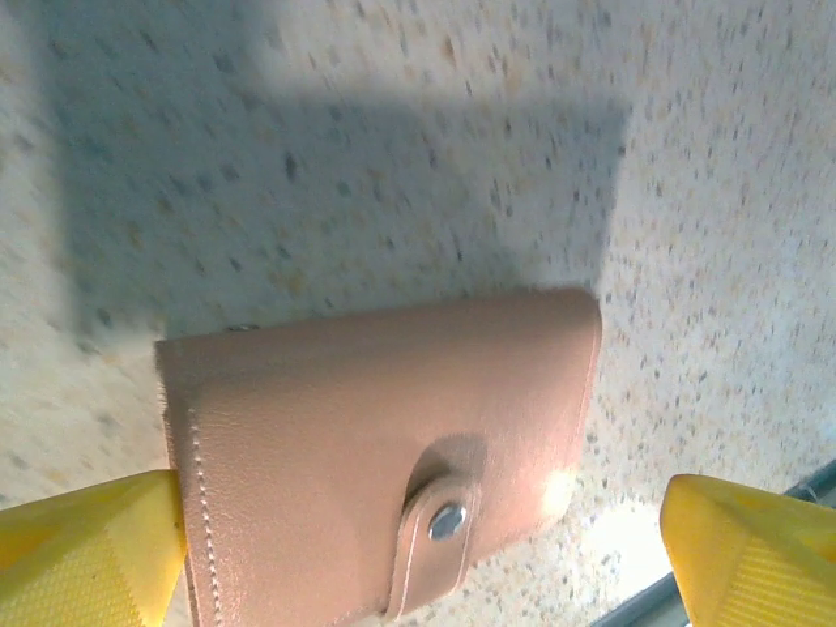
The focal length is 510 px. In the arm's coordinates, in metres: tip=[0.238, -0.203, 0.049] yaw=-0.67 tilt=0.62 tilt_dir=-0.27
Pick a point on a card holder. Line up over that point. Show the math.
Card holder: at (379, 457)
Where the gripper would land: (383, 461)
Error right in the picture ≈ -0.001 m
Error up in the picture ≈ 0.001 m
Picture right, in the arm's axes = (cos(yaw), sin(yaw)) = (cos(-0.67), sin(-0.67)) = (0.784, -0.621)
Picture up, in the arm's axes = (-sin(yaw), cos(yaw)) = (0.621, 0.784)
Move = error right × picture right + error up × picture up = -0.001 × (0.784, -0.621) + 0.001 × (0.621, 0.784) = (0.000, 0.001) m
Target = tip + move = (0.238, -0.203) + (0.000, 0.001) = (0.238, -0.202) m
Length of the move = √(0.000² + 0.001²) = 0.001 m
Lined up already (within 0.02 m)? 0.001 < 0.02, so yes
